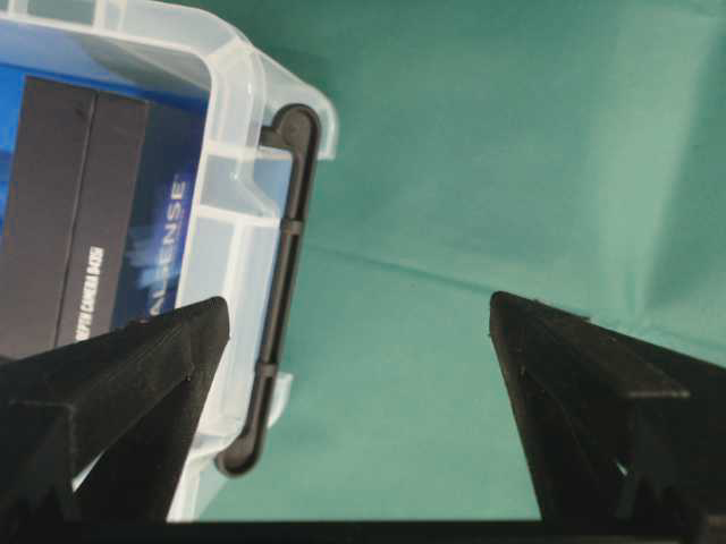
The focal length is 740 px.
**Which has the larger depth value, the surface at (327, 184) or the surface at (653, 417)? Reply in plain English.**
Between the surface at (327, 184) and the surface at (653, 417), the one lying at greater depth is the surface at (327, 184).

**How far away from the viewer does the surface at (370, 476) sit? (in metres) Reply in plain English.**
The distance between the lens and the surface at (370, 476) is 0.41 m.

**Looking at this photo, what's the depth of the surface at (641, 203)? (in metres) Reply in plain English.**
As far as I can tell, the surface at (641, 203) is 0.37 m from the camera.

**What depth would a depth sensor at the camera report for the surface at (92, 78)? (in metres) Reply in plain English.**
The surface at (92, 78) sits 0.37 m from the camera.

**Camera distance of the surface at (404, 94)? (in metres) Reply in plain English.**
Measured from the camera, the surface at (404, 94) is 0.38 m away.

